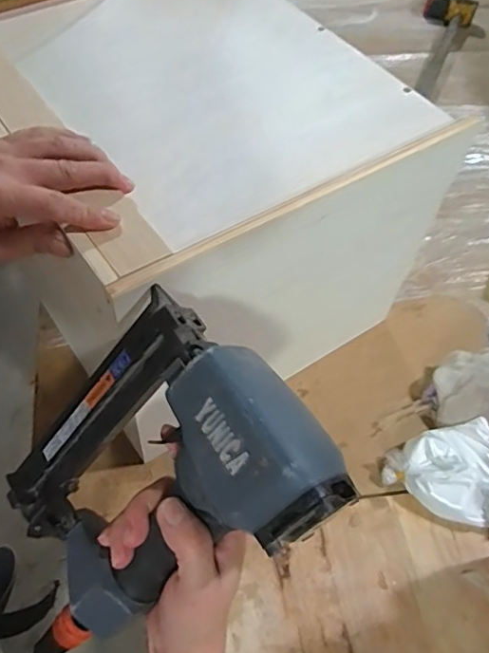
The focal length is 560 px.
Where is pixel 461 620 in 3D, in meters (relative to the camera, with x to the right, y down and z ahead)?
(0.195, 0.266, 0.499)

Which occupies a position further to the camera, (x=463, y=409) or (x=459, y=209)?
(x=459, y=209)

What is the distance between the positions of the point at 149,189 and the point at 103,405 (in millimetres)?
168

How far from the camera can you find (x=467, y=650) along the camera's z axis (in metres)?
0.486

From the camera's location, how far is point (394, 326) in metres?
0.692

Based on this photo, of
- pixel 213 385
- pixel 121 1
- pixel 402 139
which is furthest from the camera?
pixel 121 1

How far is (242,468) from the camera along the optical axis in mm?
274

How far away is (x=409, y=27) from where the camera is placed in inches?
43.27

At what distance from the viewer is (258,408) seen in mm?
279

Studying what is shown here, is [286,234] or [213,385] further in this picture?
[286,234]

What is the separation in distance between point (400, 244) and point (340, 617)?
1.151 ft

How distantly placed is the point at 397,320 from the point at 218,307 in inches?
13.14

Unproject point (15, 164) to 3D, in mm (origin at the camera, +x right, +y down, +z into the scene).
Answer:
(-154, -107, 370)

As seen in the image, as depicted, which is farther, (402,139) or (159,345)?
(402,139)

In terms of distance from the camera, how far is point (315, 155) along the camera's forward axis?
0.458 metres

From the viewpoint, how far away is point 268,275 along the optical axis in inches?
17.81

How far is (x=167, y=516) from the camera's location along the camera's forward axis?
0.294 m

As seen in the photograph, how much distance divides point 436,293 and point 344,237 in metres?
0.299

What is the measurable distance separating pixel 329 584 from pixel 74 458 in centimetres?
27.5

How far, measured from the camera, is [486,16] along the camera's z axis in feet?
3.775

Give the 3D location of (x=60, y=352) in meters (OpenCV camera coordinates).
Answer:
(-0.217, 0.032, 0.639)

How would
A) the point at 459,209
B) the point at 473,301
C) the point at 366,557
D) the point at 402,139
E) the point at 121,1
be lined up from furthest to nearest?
1. the point at 459,209
2. the point at 473,301
3. the point at 121,1
4. the point at 366,557
5. the point at 402,139

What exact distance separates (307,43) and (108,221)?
1.023 ft
